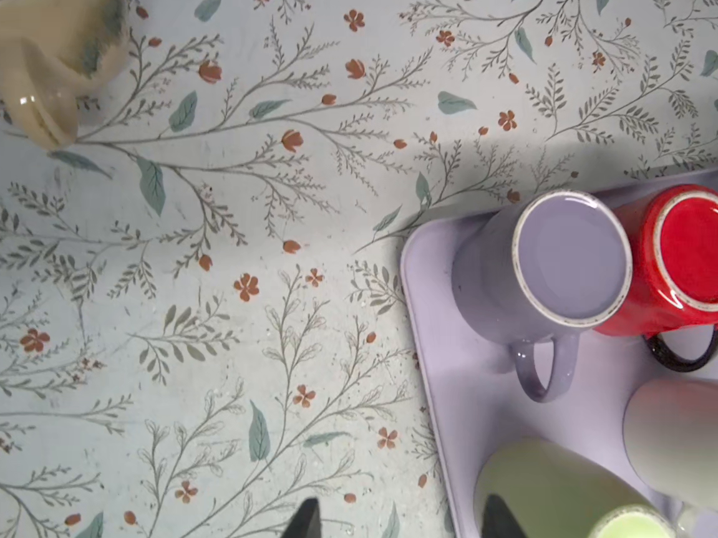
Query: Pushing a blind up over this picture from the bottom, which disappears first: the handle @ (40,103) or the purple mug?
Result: the purple mug
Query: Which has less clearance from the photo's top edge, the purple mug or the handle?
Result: the handle
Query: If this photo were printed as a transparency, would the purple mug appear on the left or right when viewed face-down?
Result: left
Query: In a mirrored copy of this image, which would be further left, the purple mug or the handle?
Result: the purple mug
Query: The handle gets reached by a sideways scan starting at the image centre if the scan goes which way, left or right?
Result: left
